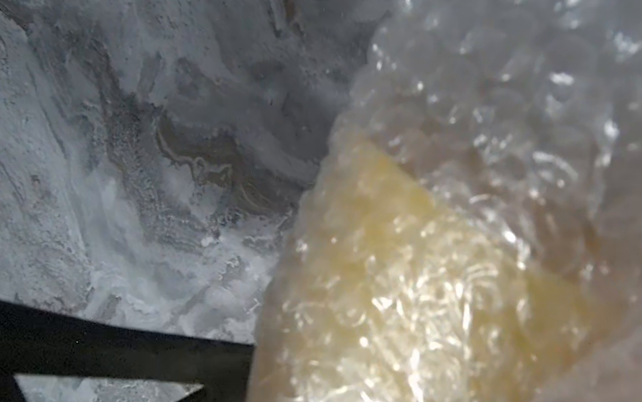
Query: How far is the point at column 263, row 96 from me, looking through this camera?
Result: ~21.8 centimetres.
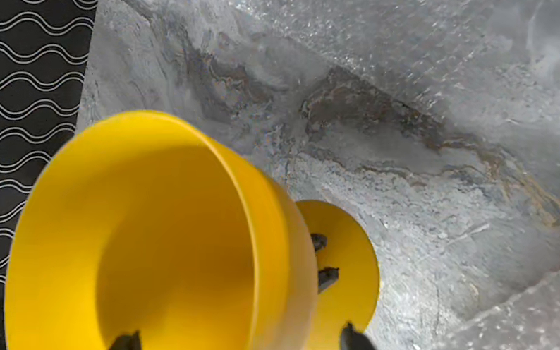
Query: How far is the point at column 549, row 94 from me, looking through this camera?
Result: ~27.1 centimetres.
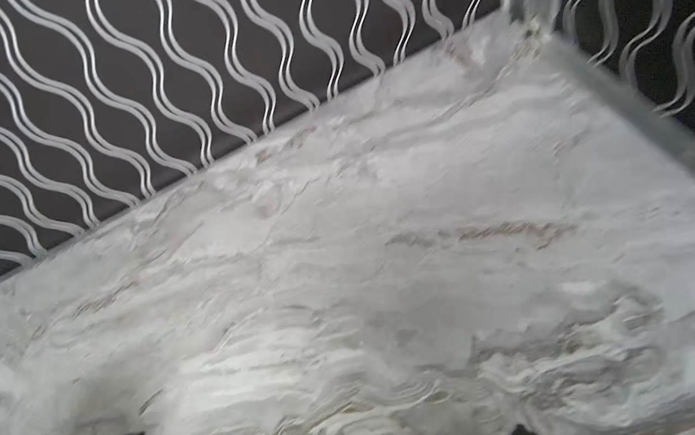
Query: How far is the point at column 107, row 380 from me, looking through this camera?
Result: ~29.9 centimetres.
